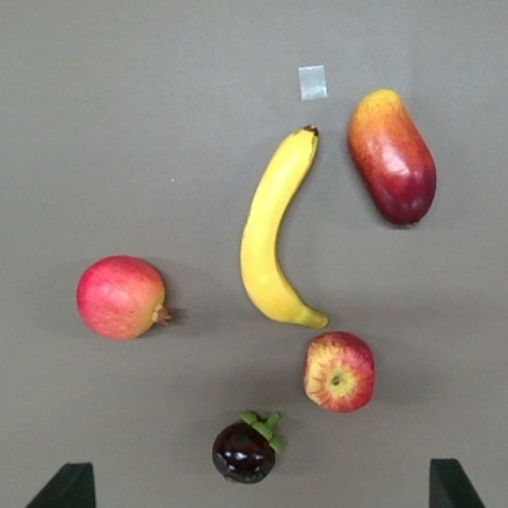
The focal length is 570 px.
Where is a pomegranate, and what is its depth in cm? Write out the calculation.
Pixel: (120, 297)
Endpoints: (76, 306), (165, 288)
Size in pixels = sqrt((165 - 76)**2 + (306 - 288)**2) = 91 px
Actual size ~ 7.9 cm
Depth = focal length * actual size / size in pixels = 570 * 7.9 / 91 = 49.5 cm
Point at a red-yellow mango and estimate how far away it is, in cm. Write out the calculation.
Pixel: (393, 157)
Endpoints: (362, 100), (422, 216)
Size in pixels = sqrt((422 - 362)**2 + (216 - 100)**2) = 131 px
Actual size ~ 11.4 cm
Depth = focal length * actual size / size in pixels = 570 * 11.4 / 131 = 49.6 cm
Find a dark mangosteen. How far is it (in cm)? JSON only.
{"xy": [246, 448], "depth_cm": 53.3}
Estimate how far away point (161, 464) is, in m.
0.59
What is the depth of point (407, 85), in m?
0.53
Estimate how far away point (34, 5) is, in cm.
53.0
